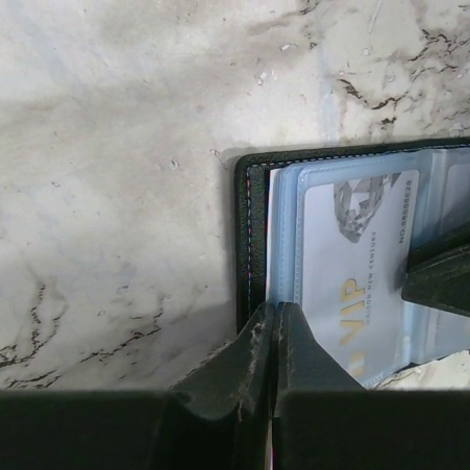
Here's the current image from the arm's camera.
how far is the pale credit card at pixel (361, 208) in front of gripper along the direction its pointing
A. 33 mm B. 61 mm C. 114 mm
A
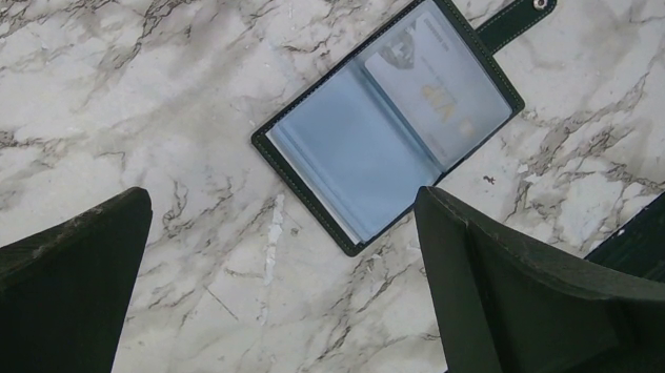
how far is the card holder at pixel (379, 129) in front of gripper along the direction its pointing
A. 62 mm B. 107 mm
B
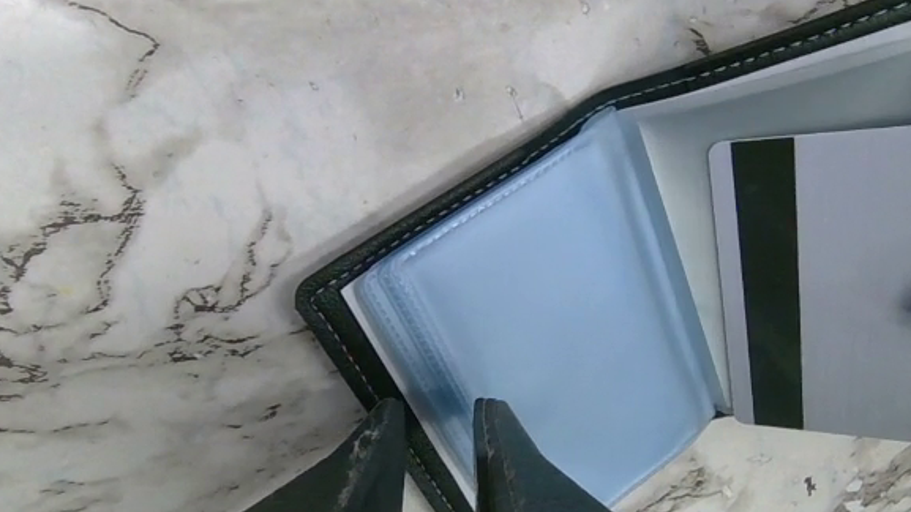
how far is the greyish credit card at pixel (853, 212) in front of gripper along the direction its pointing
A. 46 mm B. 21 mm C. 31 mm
C
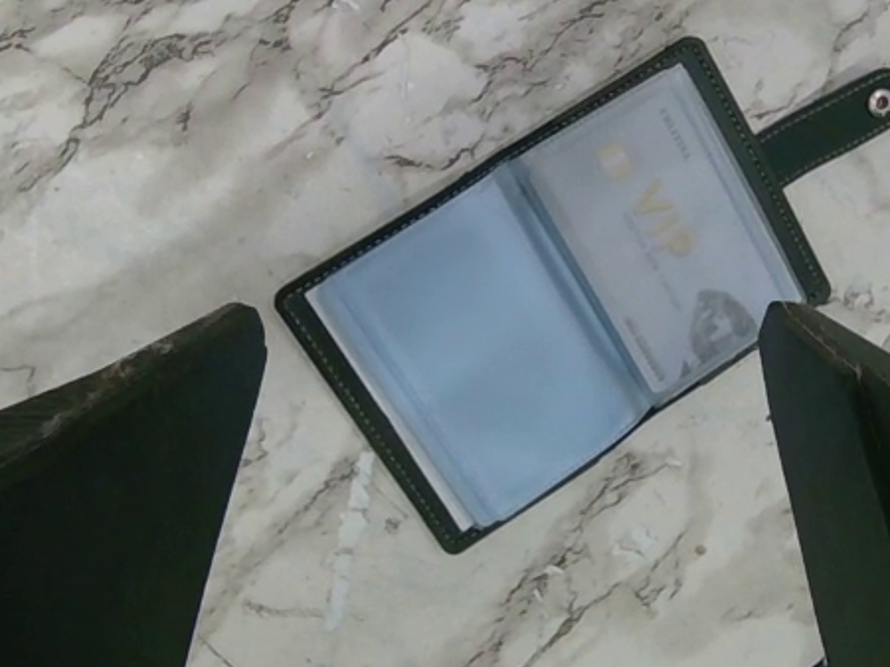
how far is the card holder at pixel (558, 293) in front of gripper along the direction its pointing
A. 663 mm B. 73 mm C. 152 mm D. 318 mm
B
